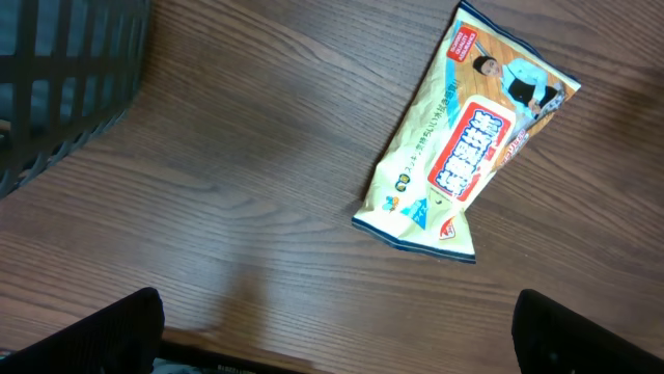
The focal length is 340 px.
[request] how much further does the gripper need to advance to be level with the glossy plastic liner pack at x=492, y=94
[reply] 23.8 cm
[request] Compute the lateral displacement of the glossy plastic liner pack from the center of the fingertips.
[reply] right: 14.3 cm
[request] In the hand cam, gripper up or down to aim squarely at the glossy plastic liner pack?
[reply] up
